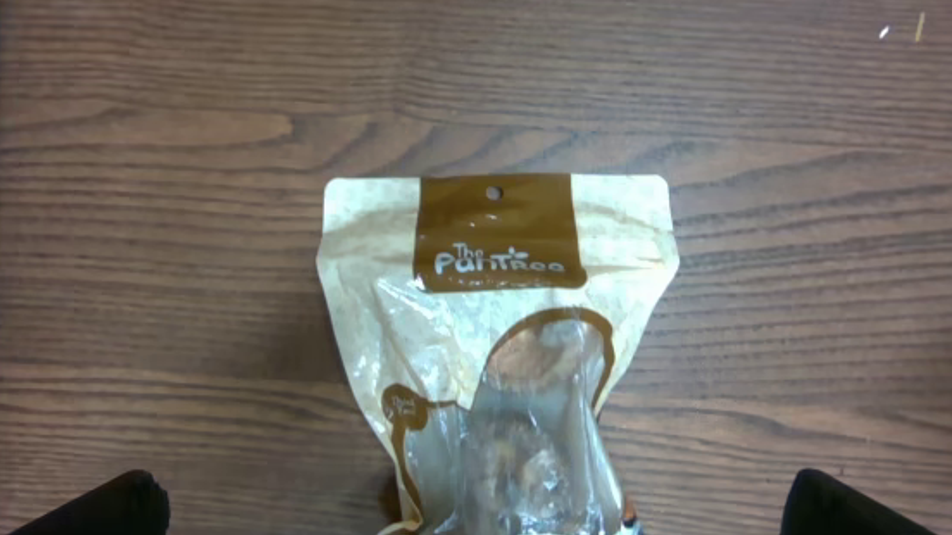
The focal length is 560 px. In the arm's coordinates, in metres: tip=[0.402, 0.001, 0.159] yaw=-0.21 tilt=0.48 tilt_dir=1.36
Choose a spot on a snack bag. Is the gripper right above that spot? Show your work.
Snack bag: at (497, 275)
Going straight down, the gripper lands at: (458, 394)
Offset right in the picture ≈ 0.015 m
Offset up in the picture ≈ 0.048 m
Picture right, in the arm's axes = (cos(yaw), sin(yaw)) = (cos(-0.21), sin(-0.21)) = (0.978, -0.208)
Picture up, in the arm's axes = (-sin(yaw), cos(yaw)) = (0.208, 0.978)
Move = offset right * picture right + offset up * picture up = 0.015 * (0.978, -0.208) + 0.048 * (0.208, 0.978) = (0.025, 0.044) m
New position = tip + move = (0.402, 0.001) + (0.025, 0.044) = (0.427, 0.045) m
Distance to move = sqrt(0.025^2 + 0.044^2) = 0.051 m
Lined up (within 0.02 m)? 0.051 >= 0.02, so no
